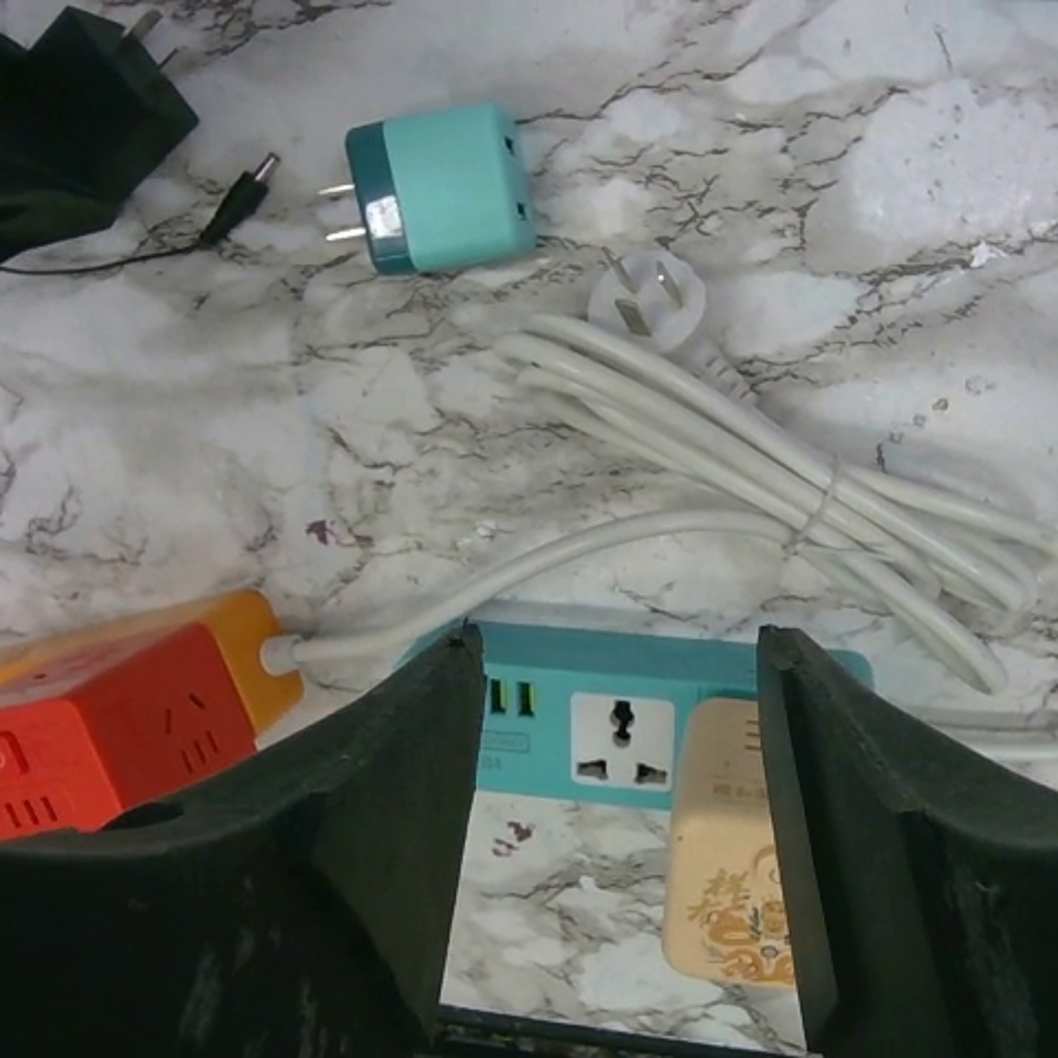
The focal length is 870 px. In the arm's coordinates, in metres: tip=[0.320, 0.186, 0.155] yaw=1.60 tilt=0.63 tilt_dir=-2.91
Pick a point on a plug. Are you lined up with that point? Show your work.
Plug: at (439, 186)
Where the gripper would land if it went straight down: (704, 486)
Offset right in the image ≈ -0.070 m
Offset up in the image ≈ 0.091 m
Image right, in the arm's axes = (cos(yaw), sin(yaw)) = (cos(1.60), sin(1.60)) = (-0.029, 1.000)
Image up, in the arm's axes = (-sin(yaw), cos(yaw)) = (-1.000, -0.029)
Move = offset right × image right + offset up × image up = -0.070 × (-0.029, 1.000) + 0.091 × (-1.000, -0.029) = (-0.089, -0.073) m
New position = tip + move = (0.320, 0.186) + (-0.089, -0.073) = (0.231, 0.113) m
Length of the move = √((-0.089)² + (-0.073)²) = 0.115 m
Lined up (within 0.02 m)? 0.115 ≥ 0.02, so no
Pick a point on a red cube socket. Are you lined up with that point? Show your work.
Red cube socket: at (115, 726)
Where the gripper would land if it went straight down: (704, 486)
Offset right in the image ≈ -0.160 m
Offset up in the image ≈ -0.055 m
Image right, in the arm's axes = (cos(yaw), sin(yaw)) = (cos(1.60), sin(1.60)) = (-0.029, 1.000)
Image up, in the arm's axes = (-sin(yaw), cos(yaw)) = (-1.000, -0.029)
Move = offset right × image right + offset up × image up = -0.160 × (-0.029, 1.000) + (-0.055) × (-1.000, -0.029) = (0.060, -0.158) m
New position = tip + move = (0.320, 0.186) + (0.060, -0.158) = (0.380, 0.028) m
Length of the move = √(0.060² + (-0.158)²) = 0.169 m
Lined up (within 0.02 m)? 0.169 ≥ 0.02, so no
